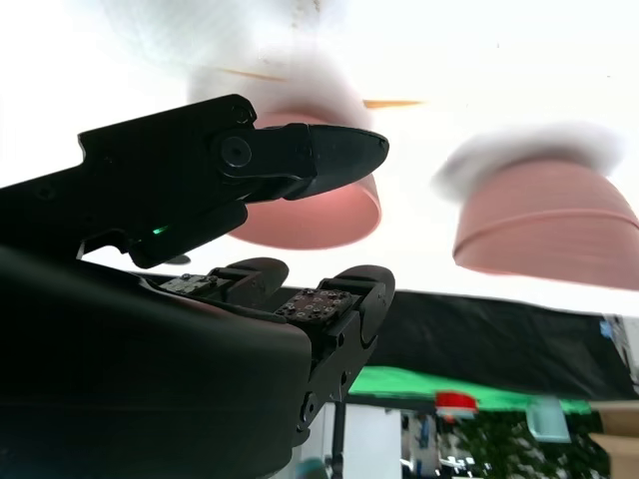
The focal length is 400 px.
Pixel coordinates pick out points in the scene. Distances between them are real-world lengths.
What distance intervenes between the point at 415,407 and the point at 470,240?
4.131ft

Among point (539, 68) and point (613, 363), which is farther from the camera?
point (613, 363)

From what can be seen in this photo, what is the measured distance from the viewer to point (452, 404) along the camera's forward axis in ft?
3.01

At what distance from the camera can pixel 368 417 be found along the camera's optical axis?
173.6cm

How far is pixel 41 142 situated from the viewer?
0.28 m

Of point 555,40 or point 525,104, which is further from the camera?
point 525,104

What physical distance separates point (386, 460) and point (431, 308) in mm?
1123

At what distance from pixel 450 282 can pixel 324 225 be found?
0.957ft

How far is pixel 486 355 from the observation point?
0.91 meters

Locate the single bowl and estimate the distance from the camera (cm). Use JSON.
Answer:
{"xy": [320, 215], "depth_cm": 31.7}

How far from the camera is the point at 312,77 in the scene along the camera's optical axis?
0.726ft

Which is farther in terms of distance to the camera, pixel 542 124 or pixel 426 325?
pixel 426 325

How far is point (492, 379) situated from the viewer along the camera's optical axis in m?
0.89

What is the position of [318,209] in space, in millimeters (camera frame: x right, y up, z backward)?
(-3, 27, -318)

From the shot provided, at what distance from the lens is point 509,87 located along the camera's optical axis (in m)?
0.23

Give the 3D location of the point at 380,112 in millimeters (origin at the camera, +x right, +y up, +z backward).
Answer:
(37, 82, -247)

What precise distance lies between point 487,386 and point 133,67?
0.93m

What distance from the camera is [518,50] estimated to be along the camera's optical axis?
0.20 metres
